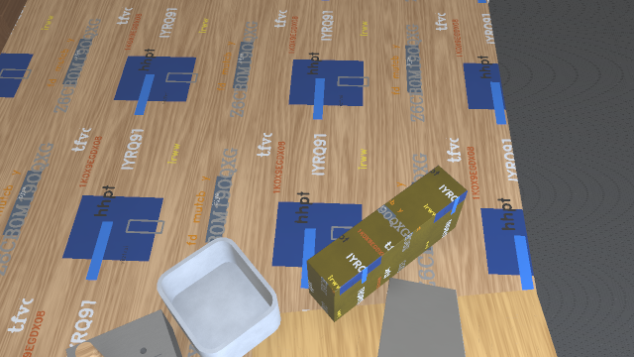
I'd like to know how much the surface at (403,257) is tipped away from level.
about 90°

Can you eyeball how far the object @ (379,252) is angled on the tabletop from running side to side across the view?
about 39°

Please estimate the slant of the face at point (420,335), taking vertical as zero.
about 47°

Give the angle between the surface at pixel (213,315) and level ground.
about 0°

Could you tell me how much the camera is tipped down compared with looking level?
about 55°

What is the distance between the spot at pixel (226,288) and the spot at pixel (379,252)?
about 246 mm

